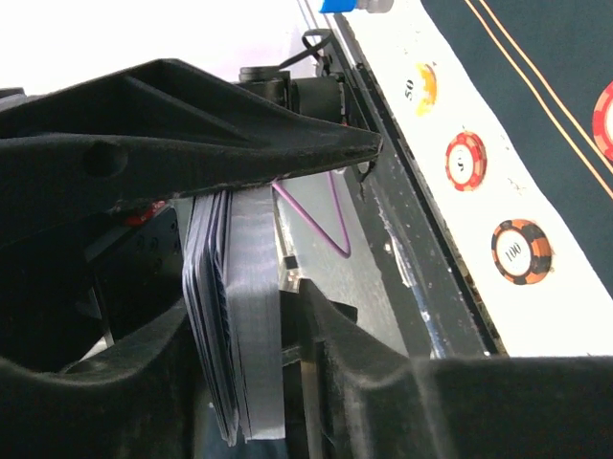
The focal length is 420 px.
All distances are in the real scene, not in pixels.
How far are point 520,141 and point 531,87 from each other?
3.0 centimetres

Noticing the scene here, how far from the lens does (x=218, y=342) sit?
3.82 inches

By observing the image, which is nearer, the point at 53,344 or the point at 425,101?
the point at 53,344

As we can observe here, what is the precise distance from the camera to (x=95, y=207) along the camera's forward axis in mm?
89

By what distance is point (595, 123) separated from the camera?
193 mm

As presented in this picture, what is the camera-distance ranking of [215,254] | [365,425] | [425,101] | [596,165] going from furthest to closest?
[425,101], [596,165], [215,254], [365,425]

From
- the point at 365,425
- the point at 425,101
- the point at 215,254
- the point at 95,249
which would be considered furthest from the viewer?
the point at 425,101

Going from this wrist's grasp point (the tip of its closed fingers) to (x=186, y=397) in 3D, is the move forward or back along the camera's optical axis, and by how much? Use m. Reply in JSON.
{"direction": "back", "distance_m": 0.049}

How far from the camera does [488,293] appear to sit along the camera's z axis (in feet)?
0.993

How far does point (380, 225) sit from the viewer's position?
1.504ft

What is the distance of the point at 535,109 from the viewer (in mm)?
237

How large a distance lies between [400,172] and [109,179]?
34.5 centimetres

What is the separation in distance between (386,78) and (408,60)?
0.044 metres

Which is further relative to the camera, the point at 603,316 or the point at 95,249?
the point at 603,316

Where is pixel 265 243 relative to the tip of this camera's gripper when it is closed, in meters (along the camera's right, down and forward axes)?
(0.007, -0.016, -0.052)

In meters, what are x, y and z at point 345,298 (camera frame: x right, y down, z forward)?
(0.056, 0.103, 0.624)

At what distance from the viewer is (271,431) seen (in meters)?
0.110

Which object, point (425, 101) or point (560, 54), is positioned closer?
point (560, 54)

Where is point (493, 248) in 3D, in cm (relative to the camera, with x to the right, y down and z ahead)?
(11.9, 1.2, 27.4)

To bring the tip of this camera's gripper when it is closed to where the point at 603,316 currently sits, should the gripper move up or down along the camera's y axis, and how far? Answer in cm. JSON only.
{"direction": "down", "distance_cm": 2.4}

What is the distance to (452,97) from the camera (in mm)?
308

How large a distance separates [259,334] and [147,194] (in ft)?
0.137

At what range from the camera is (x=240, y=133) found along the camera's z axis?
113mm

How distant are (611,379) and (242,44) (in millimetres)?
782

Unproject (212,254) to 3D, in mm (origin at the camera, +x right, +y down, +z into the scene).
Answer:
(-21, 6, 92)

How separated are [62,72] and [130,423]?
0.784 m

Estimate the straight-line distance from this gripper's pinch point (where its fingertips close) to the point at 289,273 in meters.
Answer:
0.774
